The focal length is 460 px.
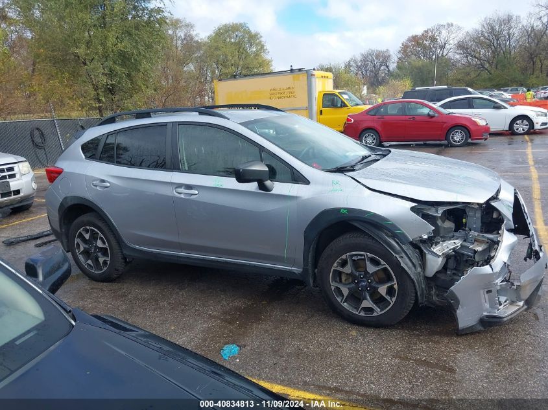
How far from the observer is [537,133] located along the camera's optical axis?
16328mm

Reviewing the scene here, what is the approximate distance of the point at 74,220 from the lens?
496 centimetres

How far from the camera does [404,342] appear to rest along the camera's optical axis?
11.1 ft

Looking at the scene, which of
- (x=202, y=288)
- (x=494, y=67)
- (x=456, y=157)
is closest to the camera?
(x=202, y=288)

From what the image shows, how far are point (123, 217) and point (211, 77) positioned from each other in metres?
50.0

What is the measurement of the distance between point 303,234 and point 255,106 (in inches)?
90.0

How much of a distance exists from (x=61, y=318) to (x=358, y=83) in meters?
60.9

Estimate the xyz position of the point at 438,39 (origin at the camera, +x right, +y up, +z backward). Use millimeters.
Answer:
(27085, 27407, -75688)

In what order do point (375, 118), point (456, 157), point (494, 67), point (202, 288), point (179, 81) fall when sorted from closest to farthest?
point (202, 288) → point (456, 157) → point (375, 118) → point (179, 81) → point (494, 67)

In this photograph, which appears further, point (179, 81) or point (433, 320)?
point (179, 81)

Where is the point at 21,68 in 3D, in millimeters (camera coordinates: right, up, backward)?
(-9766, 5284, -17703)

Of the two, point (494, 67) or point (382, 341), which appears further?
point (494, 67)

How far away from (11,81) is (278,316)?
16822 millimetres

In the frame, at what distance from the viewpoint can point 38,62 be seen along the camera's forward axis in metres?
18.4

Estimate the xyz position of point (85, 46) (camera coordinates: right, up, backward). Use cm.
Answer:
(-722, 608, -1753)

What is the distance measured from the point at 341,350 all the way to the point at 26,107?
17.6 m

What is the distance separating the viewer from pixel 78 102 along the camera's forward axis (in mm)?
19000

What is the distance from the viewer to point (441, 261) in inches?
129

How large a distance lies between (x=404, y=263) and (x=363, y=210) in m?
0.48

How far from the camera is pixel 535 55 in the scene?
58.0 metres

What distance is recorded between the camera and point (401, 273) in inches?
131

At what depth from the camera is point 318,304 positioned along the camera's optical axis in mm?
4086

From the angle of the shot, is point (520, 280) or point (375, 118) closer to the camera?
point (520, 280)
